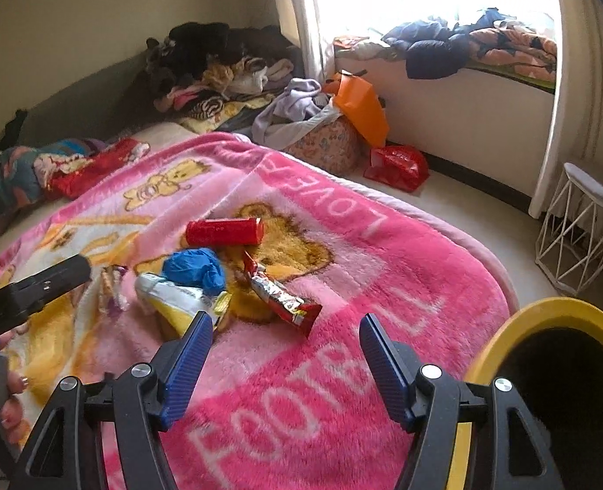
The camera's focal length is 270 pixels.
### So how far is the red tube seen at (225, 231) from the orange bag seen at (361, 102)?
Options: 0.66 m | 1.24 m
1.24 m

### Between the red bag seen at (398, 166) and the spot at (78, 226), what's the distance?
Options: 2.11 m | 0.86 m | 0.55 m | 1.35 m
1.35 m

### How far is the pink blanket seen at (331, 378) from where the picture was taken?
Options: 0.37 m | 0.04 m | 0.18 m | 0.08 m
0.18 m

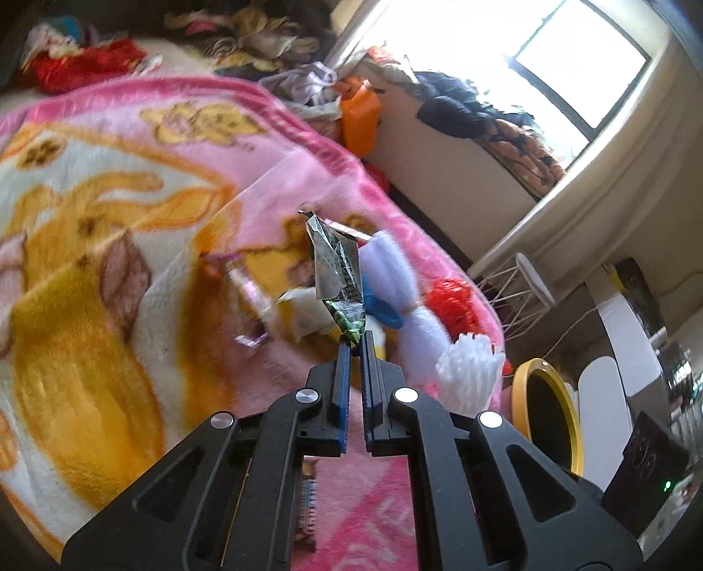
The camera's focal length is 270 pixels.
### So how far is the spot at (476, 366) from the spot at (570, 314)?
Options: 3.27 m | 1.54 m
1.54 m

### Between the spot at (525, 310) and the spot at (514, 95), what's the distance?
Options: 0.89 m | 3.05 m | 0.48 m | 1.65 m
1.65 m

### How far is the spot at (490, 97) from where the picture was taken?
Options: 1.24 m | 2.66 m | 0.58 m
1.24 m

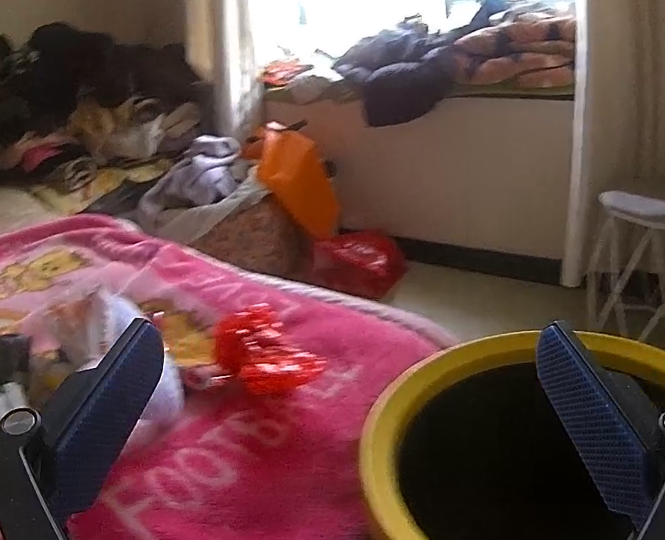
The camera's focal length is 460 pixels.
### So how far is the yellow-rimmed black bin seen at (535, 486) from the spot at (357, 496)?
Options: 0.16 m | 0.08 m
0.16 m

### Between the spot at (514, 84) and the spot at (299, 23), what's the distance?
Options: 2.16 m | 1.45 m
1.45 m

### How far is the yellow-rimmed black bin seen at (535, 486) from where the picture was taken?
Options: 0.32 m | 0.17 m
0.32 m

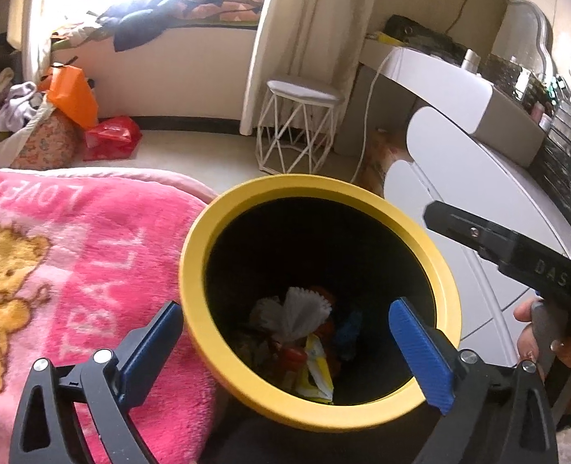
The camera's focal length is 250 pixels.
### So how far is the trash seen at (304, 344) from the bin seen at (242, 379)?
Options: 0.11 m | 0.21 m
0.21 m

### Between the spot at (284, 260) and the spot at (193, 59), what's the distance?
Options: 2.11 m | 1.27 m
1.27 m

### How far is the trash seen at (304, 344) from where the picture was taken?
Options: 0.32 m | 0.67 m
0.32 m

